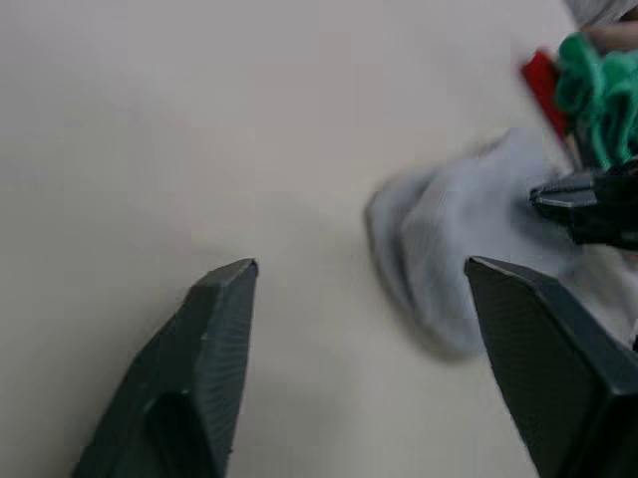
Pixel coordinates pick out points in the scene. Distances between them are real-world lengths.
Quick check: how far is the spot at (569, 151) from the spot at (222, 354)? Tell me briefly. Just about 33.2 cm.
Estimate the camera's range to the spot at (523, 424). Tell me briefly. Roughly 7.1 cm.
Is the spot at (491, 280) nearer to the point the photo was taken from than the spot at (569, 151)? yes
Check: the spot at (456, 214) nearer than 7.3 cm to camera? no
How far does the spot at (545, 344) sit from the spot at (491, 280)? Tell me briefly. My estimate is 2.3 cm.
